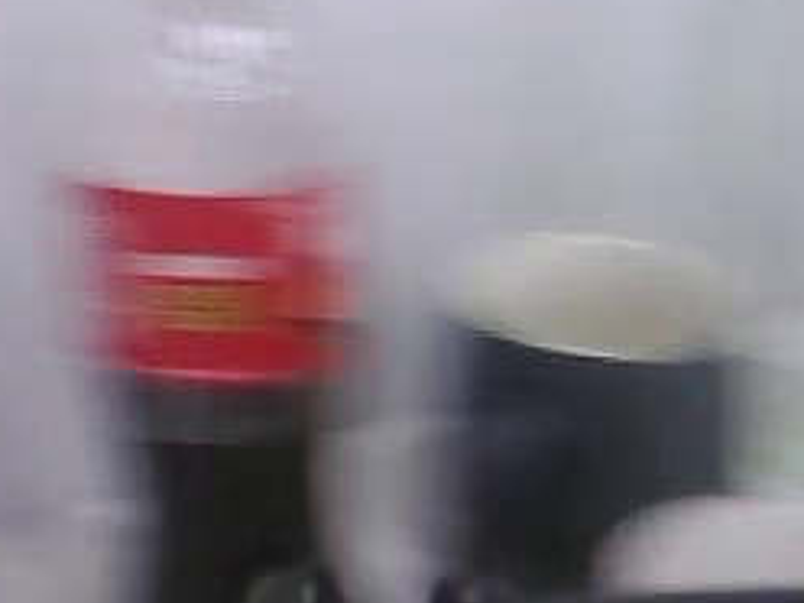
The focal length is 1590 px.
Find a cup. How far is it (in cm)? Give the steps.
Pixel: (591, 374)
Opposite edges: (456, 414), (729, 410)
Size in the image = sqrt((729 - 456)**2 + (414 - 410)**2) = 273 px
Real size ~ 7.4 cm
Depth = focal length * real size / size in the image = 1590 * 7.4 / 273 = 43.1 cm
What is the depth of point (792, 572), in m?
0.344
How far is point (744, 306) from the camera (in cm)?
61.2
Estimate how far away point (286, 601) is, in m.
0.110
